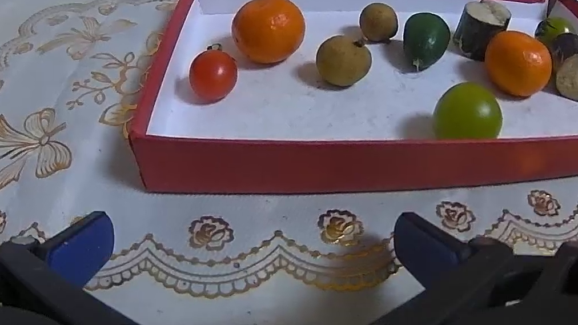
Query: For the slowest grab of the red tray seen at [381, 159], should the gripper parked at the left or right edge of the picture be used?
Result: Left
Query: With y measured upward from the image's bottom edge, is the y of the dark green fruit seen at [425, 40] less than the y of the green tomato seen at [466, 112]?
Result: No
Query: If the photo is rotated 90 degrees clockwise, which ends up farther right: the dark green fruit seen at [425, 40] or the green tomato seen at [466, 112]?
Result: The dark green fruit
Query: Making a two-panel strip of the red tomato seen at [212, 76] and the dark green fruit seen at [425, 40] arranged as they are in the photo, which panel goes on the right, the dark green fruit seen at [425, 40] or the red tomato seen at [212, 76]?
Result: The dark green fruit
